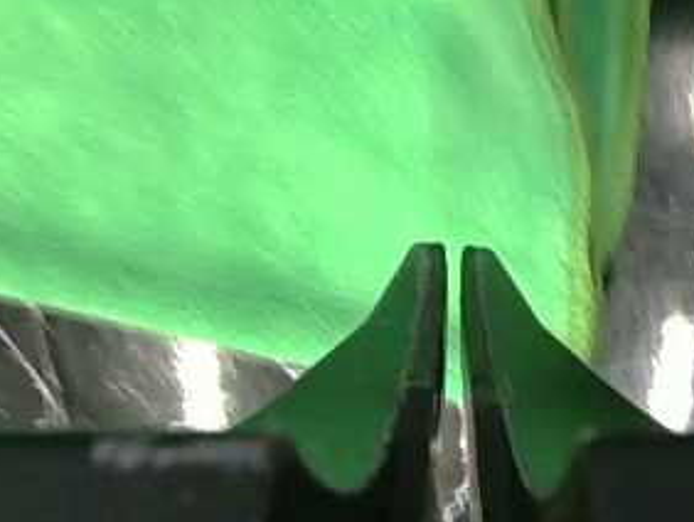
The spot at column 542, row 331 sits 107 millimetres from the camera.
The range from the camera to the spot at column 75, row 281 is 237 millimetres.
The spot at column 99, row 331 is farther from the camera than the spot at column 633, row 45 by 115 millimetres.
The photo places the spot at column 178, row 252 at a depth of 220 millimetres.
